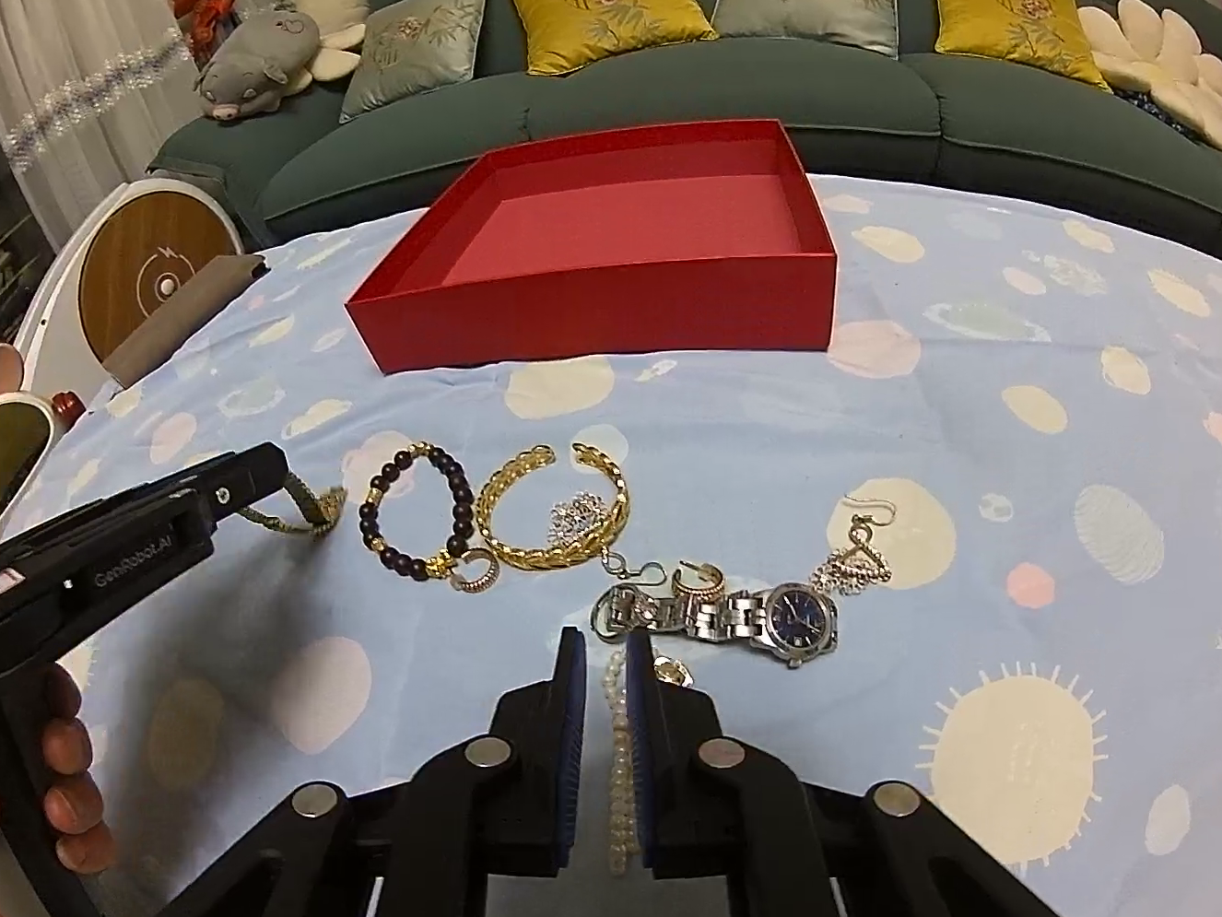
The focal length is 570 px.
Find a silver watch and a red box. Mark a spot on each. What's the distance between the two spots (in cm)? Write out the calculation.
Silver watch: pixel (790, 622), depth: about 16.2 cm
Red box: pixel (687, 235), depth: about 33.7 cm
Difference across the image: about 20.6 cm
Depth difference = 33.7 - 16.2 = 17.5 cm
Straight-line distance = sqrt(difference across the image^2 + depth difference^2) = sqrt(20.6^2 + 17.5^2) = 27.0 cm
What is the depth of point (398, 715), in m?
0.173
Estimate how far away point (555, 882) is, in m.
0.131
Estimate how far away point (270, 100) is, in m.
0.959
